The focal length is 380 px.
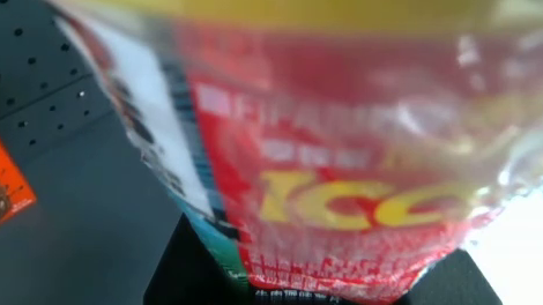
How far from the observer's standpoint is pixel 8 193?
0.865 ft

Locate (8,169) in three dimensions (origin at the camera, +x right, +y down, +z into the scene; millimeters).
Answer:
(-178, 11, 251)

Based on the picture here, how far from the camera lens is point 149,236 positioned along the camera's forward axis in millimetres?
302

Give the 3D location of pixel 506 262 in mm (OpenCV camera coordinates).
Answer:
(339, 159, 545)

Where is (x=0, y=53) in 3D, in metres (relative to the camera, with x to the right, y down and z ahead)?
(-0.177, -0.065, 0.239)

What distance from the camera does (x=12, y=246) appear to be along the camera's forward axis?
272mm

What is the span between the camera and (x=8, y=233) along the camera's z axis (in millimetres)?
275

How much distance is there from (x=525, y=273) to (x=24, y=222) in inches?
24.00

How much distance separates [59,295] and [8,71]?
0.521 feet

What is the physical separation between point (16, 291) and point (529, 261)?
61.8cm

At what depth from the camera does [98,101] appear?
1.091 ft

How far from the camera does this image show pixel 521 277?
0.53 m

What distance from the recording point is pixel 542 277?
52.3 cm

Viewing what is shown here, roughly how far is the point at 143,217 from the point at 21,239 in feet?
0.29

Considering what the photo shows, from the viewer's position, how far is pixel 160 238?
303 mm

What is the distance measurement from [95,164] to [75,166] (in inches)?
0.61

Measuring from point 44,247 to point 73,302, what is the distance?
0.05 m

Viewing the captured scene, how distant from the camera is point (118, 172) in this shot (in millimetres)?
326
